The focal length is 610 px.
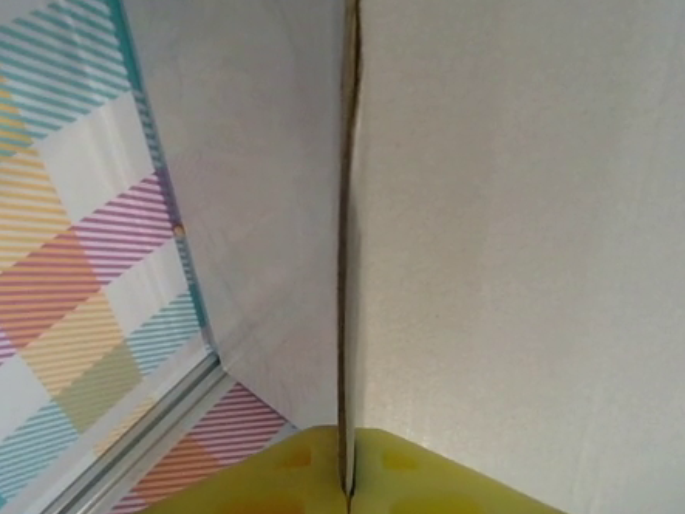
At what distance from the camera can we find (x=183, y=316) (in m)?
0.697

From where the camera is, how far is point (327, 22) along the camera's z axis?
286 mm

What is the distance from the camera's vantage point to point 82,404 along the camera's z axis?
631 millimetres

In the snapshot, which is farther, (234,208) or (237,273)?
(237,273)

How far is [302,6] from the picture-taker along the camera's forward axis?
29.0 centimetres

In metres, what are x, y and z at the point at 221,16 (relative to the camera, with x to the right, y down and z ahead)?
(-0.067, -0.134, 0.333)

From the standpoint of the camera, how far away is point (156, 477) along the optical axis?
72.4 centimetres

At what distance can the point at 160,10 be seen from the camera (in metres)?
0.366

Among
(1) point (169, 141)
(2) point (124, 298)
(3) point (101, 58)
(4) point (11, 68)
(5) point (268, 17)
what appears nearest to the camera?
(5) point (268, 17)

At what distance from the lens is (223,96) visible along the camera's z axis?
0.382 metres

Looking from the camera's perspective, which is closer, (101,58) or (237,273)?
(101,58)

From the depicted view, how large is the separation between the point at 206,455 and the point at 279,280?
1.146 ft

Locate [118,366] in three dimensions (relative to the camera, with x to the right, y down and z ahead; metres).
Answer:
(-0.238, 0.116, 0.646)

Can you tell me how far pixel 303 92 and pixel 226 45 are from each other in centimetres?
5.9

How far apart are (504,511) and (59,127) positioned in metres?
0.451

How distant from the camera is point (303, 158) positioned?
1.209 feet

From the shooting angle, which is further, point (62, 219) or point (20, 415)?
point (20, 415)

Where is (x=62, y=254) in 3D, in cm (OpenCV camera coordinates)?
(-23.5, -0.2, 50.6)

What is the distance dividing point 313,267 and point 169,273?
0.811 ft

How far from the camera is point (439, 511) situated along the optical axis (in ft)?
0.237

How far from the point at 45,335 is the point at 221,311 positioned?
0.165 meters

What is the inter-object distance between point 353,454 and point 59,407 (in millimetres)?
607

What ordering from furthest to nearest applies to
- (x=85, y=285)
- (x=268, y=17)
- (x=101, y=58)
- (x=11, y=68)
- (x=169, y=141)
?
1. (x=85, y=285)
2. (x=169, y=141)
3. (x=101, y=58)
4. (x=11, y=68)
5. (x=268, y=17)
